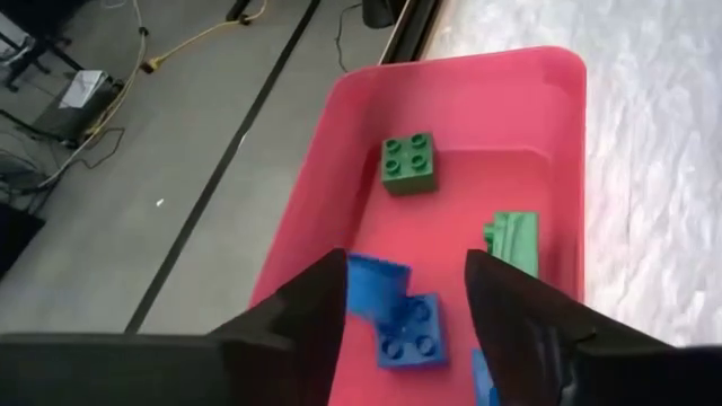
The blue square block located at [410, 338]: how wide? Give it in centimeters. About 3.3 cm.
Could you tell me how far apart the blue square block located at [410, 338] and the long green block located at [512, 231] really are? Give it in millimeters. About 70 mm.
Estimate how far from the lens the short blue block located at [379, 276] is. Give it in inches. About 6.6 in.
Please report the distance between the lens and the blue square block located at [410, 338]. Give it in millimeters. About 175 mm.
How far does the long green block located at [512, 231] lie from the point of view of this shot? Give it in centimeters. About 16.6 cm.
